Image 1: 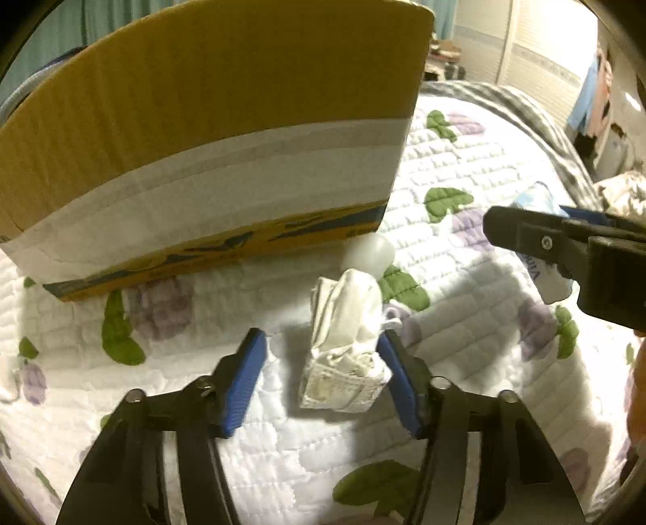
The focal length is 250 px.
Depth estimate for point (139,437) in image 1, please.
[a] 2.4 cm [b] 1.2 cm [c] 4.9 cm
c
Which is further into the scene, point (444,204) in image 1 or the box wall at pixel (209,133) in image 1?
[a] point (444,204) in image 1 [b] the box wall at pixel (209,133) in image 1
a
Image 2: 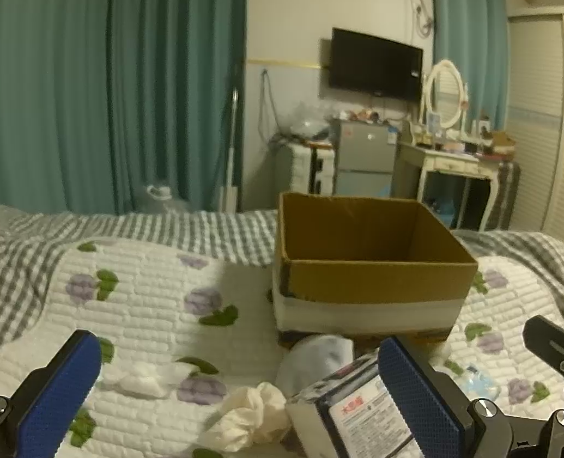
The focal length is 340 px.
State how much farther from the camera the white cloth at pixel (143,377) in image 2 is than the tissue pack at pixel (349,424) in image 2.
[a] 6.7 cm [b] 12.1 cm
a
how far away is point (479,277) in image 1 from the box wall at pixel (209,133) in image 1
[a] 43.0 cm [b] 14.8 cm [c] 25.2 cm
b
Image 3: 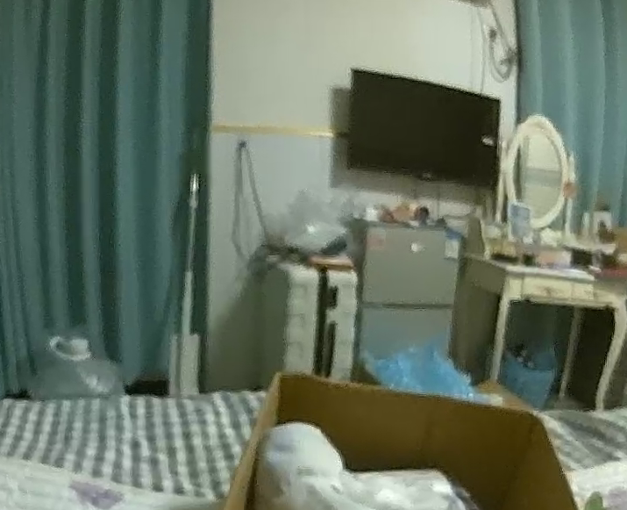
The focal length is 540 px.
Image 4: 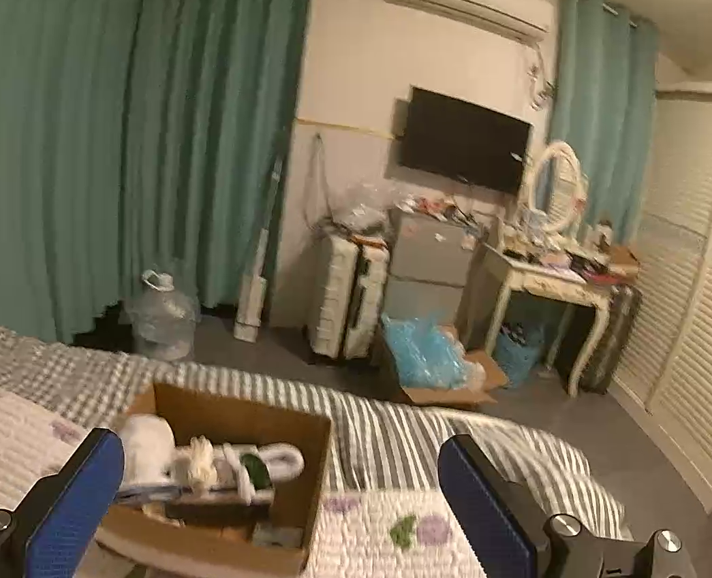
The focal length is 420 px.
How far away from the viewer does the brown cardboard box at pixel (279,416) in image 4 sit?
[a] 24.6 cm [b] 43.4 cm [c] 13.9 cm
b
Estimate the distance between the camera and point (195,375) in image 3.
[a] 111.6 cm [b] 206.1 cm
b
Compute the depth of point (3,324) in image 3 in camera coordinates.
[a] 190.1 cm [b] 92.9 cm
a
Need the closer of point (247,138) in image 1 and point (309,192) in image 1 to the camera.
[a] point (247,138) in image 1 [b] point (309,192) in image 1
a
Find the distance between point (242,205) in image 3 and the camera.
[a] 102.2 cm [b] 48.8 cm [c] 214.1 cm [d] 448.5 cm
c
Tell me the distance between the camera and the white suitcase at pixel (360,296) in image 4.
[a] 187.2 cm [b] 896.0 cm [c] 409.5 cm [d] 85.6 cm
a
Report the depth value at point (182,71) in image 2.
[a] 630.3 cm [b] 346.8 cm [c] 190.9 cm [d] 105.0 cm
c
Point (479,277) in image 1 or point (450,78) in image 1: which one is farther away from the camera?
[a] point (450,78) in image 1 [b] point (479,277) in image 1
a
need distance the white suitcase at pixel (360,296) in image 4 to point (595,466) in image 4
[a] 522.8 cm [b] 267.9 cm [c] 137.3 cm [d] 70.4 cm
c
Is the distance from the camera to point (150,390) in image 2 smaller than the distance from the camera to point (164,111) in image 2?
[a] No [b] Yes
b
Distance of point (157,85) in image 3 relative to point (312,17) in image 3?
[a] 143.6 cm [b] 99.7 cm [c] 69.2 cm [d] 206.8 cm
c
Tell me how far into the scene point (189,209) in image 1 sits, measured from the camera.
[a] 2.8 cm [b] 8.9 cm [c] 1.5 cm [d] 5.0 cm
b
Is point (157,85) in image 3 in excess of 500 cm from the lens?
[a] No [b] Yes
a
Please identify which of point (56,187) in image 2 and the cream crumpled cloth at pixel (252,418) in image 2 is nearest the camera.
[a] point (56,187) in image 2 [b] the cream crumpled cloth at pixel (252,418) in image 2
b
